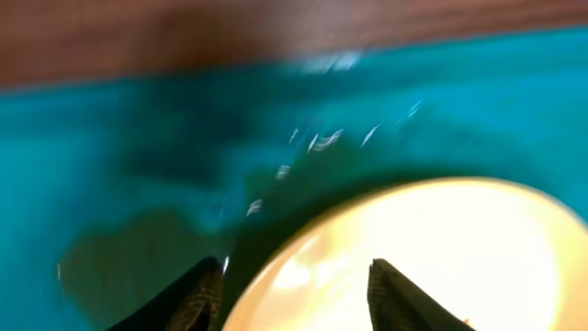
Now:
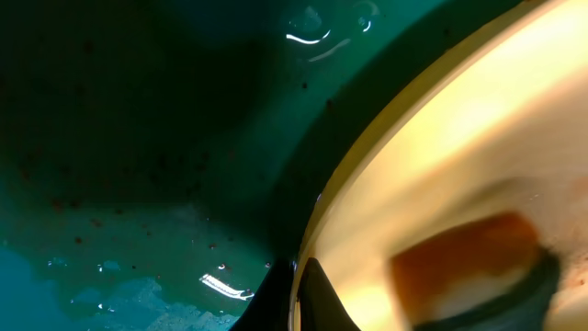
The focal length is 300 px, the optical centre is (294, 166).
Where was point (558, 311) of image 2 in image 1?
out of view
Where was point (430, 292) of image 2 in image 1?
out of view
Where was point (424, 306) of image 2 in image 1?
out of view
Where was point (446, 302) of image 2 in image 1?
out of view
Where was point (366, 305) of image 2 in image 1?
out of view
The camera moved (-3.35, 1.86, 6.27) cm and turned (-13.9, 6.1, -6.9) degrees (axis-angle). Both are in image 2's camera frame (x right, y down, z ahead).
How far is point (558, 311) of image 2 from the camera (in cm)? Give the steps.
In image 1: out of view, so can't triangulate
Depth by eye ≈ 14.3 cm
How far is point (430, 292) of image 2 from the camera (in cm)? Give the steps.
In image 1: out of view, so can't triangulate
Depth by eye ≈ 12.1 cm
